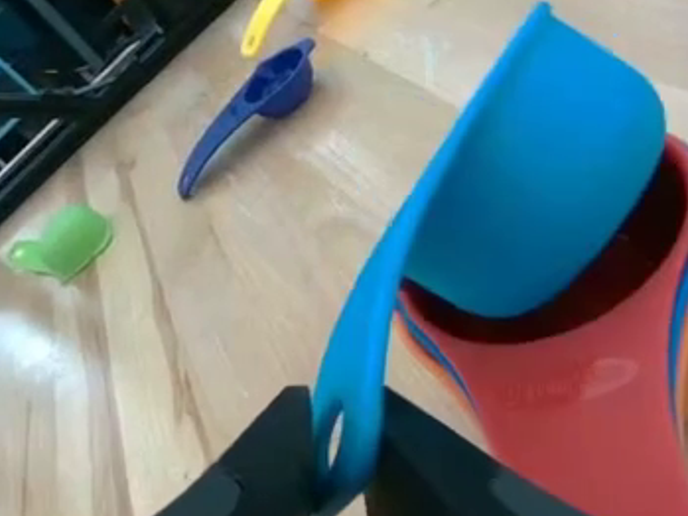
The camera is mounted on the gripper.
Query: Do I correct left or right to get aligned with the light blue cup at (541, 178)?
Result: Right.
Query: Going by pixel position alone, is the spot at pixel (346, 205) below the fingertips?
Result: No.
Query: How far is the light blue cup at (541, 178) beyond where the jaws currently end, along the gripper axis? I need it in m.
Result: About 0.022 m.
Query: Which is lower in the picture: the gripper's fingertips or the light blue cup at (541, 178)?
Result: The gripper's fingertips.
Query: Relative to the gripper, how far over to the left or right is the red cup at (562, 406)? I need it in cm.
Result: Right 4.9 cm.
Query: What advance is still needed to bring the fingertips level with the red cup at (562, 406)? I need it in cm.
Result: About 1.8 cm.
